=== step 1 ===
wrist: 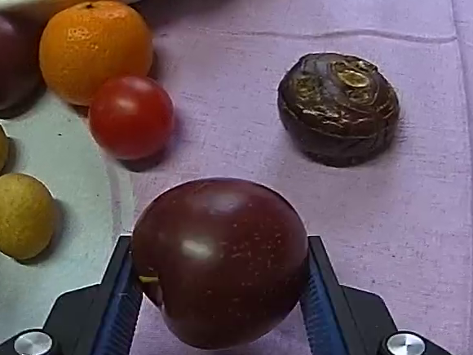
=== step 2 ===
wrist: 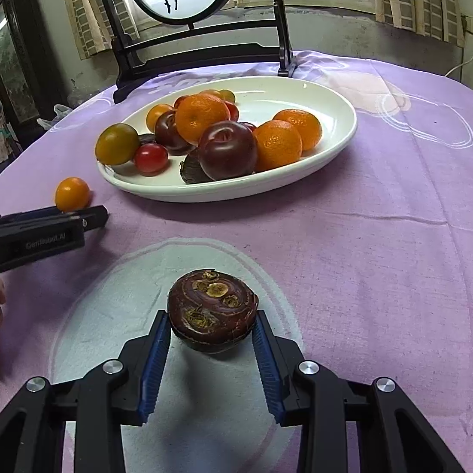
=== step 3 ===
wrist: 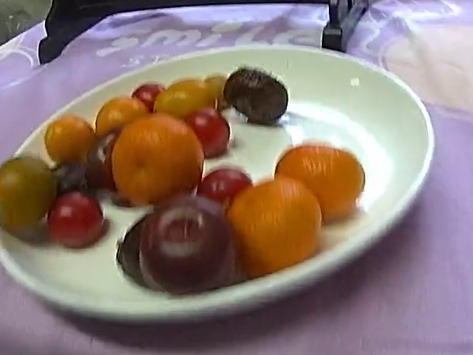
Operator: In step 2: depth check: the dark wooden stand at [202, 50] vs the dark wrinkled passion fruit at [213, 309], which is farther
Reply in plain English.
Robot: The dark wooden stand is the more distant one.
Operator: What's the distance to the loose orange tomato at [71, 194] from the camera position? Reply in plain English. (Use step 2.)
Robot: 219 mm.
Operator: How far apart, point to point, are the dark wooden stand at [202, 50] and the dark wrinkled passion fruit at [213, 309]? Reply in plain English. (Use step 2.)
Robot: Looks like 502 mm.
